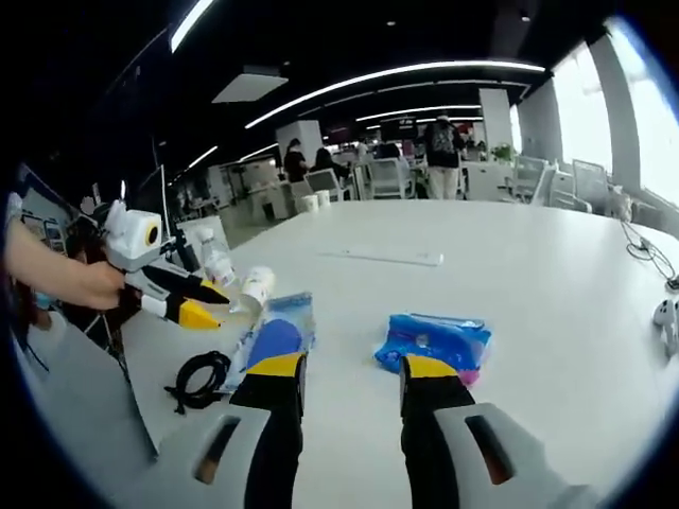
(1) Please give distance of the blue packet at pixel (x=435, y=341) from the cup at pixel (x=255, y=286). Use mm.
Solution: Somewhere around 320 mm.
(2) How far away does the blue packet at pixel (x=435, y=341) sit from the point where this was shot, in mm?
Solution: The camera is 251 mm from the blue packet at pixel (x=435, y=341).
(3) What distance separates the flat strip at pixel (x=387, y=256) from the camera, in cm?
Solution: The camera is 52 cm from the flat strip at pixel (x=387, y=256).
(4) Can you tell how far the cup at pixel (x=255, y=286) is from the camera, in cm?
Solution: The depth is 39 cm.
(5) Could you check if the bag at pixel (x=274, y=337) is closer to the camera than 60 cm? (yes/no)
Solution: Yes
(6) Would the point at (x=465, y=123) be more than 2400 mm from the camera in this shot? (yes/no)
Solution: Yes
